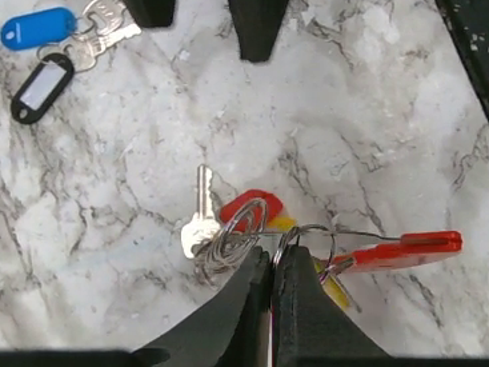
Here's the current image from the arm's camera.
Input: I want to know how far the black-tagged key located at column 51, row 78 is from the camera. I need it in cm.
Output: 31.0 cm
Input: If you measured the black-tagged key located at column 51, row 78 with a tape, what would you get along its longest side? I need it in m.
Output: 0.049 m
